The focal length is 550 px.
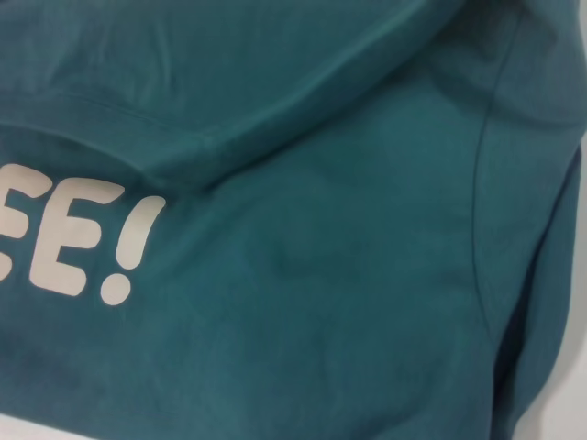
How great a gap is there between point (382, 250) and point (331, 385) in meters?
0.055

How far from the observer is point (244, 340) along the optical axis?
21.5cm

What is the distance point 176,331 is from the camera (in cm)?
22.2

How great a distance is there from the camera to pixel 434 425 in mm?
193

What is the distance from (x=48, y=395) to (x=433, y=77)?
20.9 cm

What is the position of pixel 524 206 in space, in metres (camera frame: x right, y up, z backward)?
(0.086, 0.006, -0.213)

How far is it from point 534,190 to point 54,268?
202 millimetres

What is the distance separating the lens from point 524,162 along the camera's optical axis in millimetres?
220

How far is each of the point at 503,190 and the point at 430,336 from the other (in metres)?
0.065

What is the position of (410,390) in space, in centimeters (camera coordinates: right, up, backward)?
(3.9, -6.0, -19.8)

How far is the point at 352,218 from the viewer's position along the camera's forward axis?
0.746ft

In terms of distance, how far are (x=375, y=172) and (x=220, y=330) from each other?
9.0 cm

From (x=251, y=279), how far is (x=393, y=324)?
0.190 feet

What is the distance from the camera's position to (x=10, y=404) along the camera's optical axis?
226mm

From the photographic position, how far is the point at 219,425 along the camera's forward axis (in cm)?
20.7

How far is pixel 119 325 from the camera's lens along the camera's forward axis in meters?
0.230

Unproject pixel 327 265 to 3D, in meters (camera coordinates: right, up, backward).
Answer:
(0.011, -0.018, -0.223)

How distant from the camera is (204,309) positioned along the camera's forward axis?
0.726 ft
